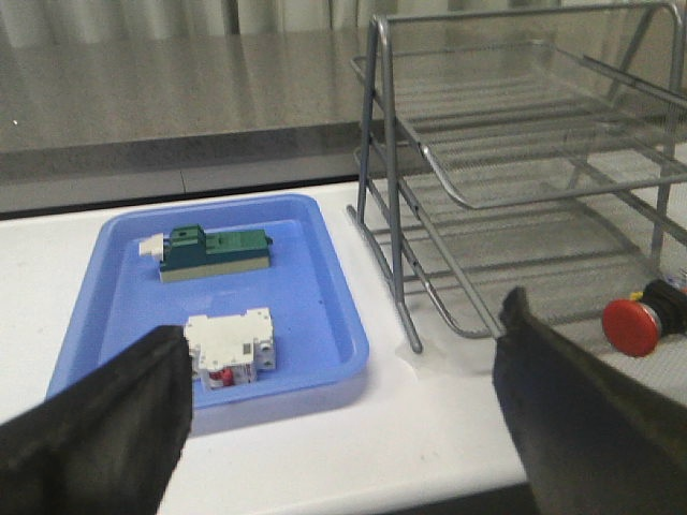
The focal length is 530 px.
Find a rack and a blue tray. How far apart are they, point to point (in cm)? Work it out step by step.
Rack: at (519, 128), depth ~ 53.0 cm
Blue tray: at (320, 342), depth ~ 49.7 cm
Gap across the image ~ 28.8 cm
Depth gap = 53.0 - 49.7 = 3.3 cm
Total distance = sqrt(gap across the image**2 + depth gap**2) = sqrt(28.8**2 + 3.3**2) = 29.0 cm
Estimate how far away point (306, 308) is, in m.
0.539
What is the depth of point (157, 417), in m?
0.094
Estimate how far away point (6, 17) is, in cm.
109.5
